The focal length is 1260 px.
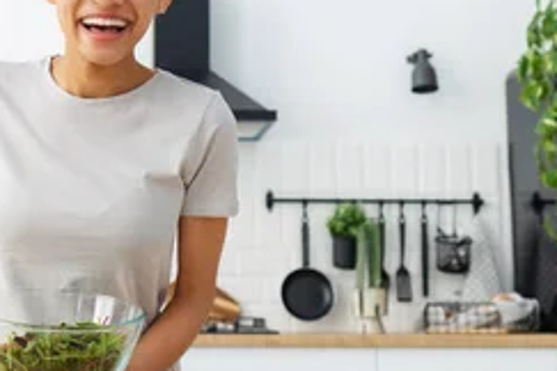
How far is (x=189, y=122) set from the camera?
1.85 m

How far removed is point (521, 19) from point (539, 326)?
1.12 metres

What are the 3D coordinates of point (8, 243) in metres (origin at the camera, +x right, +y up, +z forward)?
(-0.39, -0.09, 1.80)

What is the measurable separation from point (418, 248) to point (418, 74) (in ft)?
1.98

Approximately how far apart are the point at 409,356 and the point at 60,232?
7.02 feet

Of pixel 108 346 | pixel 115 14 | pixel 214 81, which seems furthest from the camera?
pixel 214 81

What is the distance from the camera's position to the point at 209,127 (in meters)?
1.86

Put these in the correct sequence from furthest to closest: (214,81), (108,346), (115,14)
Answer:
1. (214,81)
2. (115,14)
3. (108,346)

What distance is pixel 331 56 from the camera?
4.52 meters

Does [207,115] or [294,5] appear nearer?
[207,115]

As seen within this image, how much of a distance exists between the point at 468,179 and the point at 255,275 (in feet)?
2.70

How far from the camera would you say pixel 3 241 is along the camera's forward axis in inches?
71.1

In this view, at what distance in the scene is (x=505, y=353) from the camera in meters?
3.81

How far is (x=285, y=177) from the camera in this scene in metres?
4.44

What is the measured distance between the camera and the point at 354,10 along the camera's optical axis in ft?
14.9

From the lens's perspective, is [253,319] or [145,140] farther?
[253,319]

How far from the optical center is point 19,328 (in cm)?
139

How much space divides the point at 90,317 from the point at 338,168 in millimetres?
2941

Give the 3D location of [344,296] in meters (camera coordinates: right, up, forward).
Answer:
(0.22, -0.38, 4.42)

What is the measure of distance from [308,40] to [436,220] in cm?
78

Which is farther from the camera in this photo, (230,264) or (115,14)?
(230,264)

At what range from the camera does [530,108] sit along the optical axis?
13.8 ft

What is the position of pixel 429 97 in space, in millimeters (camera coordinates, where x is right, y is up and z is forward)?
(530, 314, 4550)
